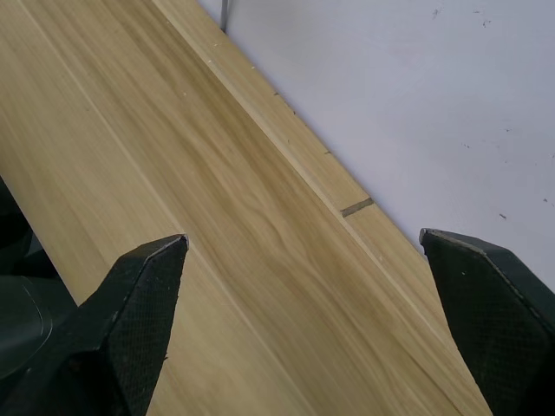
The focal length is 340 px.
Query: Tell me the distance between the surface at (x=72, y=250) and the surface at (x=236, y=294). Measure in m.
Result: 0.141 m
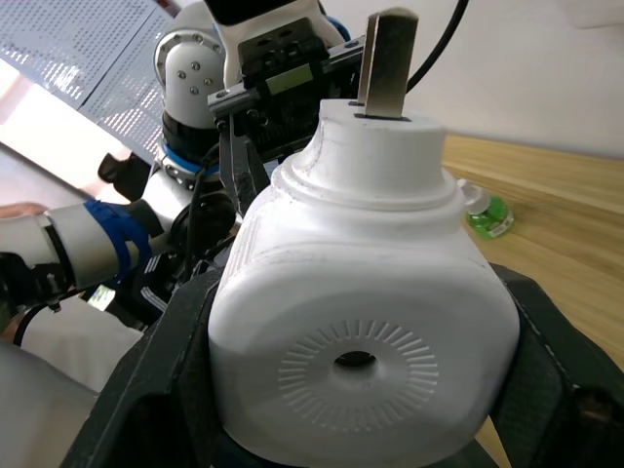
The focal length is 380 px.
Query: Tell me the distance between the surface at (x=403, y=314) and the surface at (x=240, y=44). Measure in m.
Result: 0.139 m
